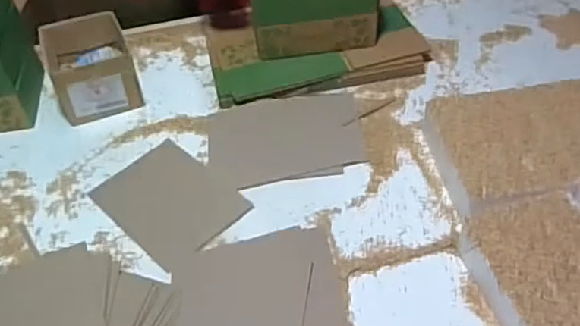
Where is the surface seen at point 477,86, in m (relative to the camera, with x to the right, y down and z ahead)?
(0.389, -0.160, 1.180)

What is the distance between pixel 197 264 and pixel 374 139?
1.318ft

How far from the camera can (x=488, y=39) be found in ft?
4.229

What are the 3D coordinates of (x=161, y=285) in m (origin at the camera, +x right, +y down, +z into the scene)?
(-0.186, 0.178, 0.852)

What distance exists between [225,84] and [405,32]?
40.8 centimetres

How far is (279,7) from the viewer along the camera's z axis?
4.867 feet

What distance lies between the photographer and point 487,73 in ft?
3.963

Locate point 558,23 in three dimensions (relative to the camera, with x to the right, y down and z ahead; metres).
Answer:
(0.623, -0.324, 1.314)

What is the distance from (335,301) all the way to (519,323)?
25.3 cm

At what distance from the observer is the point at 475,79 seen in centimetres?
119.4

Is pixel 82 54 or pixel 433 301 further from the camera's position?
pixel 82 54

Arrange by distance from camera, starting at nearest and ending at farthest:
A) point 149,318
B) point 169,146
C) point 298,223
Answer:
point 149,318
point 298,223
point 169,146

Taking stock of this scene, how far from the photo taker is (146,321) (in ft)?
2.678

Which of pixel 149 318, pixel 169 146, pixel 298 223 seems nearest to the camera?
pixel 149 318

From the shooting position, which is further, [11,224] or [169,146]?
[169,146]

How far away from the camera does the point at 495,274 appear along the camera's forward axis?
0.785 metres

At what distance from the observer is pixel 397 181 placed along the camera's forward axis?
1011mm

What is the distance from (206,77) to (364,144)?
37.9cm

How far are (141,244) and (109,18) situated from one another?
0.489m

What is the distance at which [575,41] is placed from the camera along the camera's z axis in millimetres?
1269

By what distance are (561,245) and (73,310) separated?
0.696 m

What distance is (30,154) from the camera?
109.2 centimetres

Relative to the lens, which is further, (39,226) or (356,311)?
(39,226)
